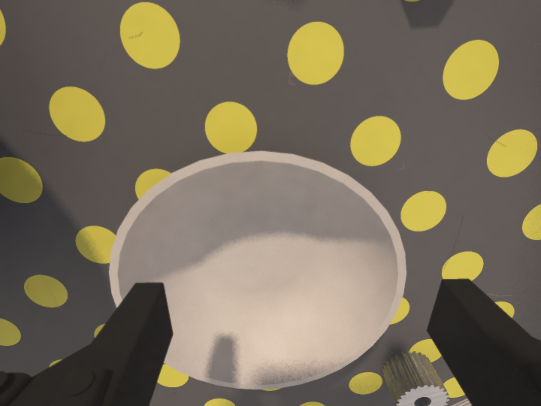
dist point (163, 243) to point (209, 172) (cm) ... 4
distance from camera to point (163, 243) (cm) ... 12
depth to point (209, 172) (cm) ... 10
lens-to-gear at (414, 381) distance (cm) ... 16
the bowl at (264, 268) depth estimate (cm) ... 14
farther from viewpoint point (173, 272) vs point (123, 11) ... point (173, 272)
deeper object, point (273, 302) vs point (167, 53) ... point (273, 302)
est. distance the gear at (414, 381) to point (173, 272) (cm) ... 14
